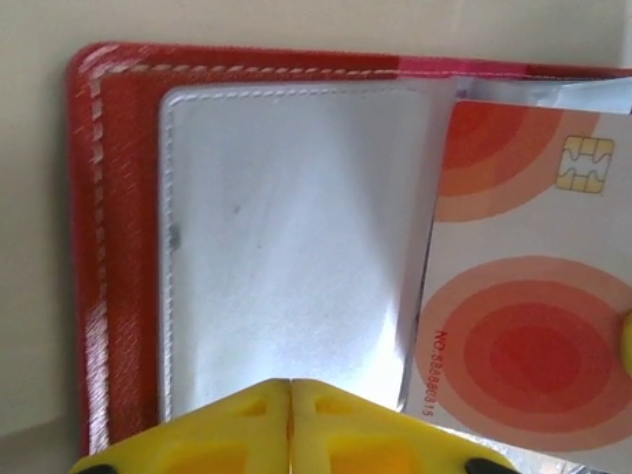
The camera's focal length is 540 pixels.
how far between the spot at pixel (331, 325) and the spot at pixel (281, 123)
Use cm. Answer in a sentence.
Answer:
Between the spot at pixel (331, 325) and the spot at pixel (281, 123), the distance is 4.8 cm.
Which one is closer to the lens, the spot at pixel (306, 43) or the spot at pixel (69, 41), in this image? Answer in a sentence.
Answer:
Of the spot at pixel (306, 43) and the spot at pixel (69, 41), the lower depth value goes to the spot at pixel (69, 41).
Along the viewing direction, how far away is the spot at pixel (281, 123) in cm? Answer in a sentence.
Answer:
Along the camera's viewing axis, the spot at pixel (281, 123) is 8.8 cm out.
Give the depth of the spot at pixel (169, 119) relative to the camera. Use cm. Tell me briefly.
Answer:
The depth of the spot at pixel (169, 119) is 7.5 cm.
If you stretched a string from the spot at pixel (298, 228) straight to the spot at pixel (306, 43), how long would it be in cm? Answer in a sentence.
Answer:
In the real scene, the spot at pixel (298, 228) and the spot at pixel (306, 43) are separated by 3.3 cm, point to point.
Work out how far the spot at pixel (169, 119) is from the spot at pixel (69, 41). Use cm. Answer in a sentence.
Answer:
Taking depth into account, the spot at pixel (169, 119) and the spot at pixel (69, 41) are 1.6 cm apart.
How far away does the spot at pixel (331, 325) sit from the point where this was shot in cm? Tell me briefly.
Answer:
The depth of the spot at pixel (331, 325) is 11.6 cm.
